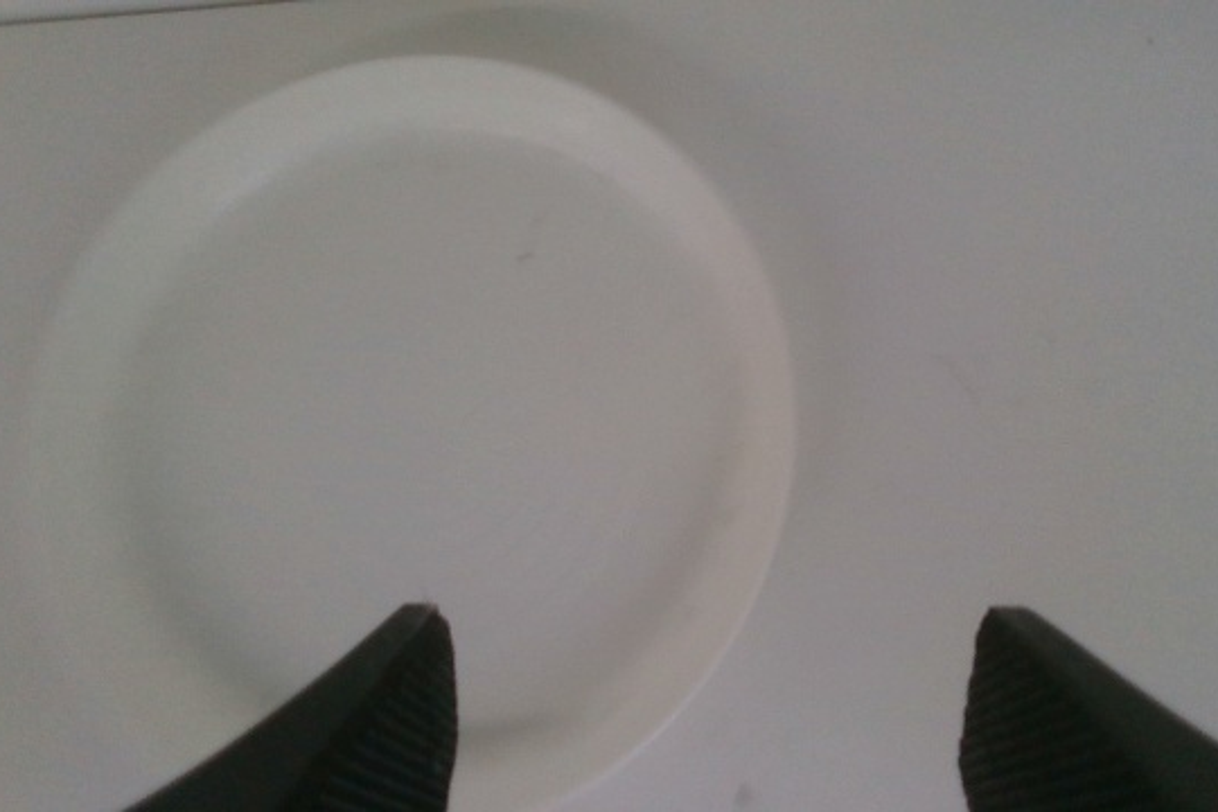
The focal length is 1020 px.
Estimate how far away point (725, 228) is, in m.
0.265
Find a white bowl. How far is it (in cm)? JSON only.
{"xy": [418, 429], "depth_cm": 26.2}
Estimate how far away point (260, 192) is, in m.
0.273
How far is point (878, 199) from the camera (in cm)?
26.5
